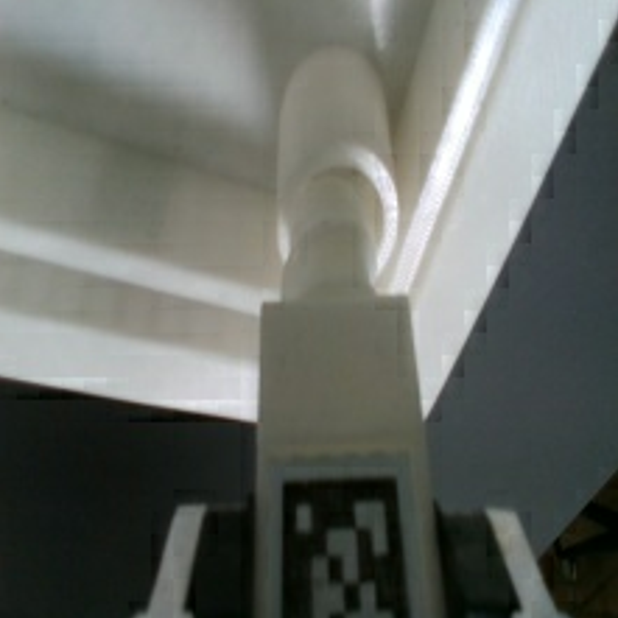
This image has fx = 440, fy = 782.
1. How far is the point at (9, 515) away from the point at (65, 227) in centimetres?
approximately 18.0 cm
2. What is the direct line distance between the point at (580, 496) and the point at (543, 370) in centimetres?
approximately 8.9 cm
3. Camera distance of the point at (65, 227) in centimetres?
approximately 12.8 cm
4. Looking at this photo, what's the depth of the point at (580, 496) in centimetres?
approximately 26.4 cm
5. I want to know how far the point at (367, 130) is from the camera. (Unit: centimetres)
approximately 11.6 cm
